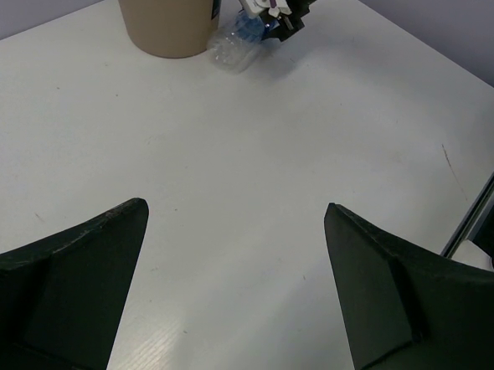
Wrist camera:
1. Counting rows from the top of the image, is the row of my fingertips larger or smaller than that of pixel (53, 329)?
The row number is smaller for the fingertips.
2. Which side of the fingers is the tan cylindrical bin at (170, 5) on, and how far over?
10.7 cm to the left to line up with the tan cylindrical bin at (170, 5).
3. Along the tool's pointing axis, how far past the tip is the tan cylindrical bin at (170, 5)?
Roughly 39.1 cm.
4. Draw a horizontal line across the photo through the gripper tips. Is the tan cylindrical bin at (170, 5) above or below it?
The tan cylindrical bin at (170, 5) appears above the gripper tips in the photo.
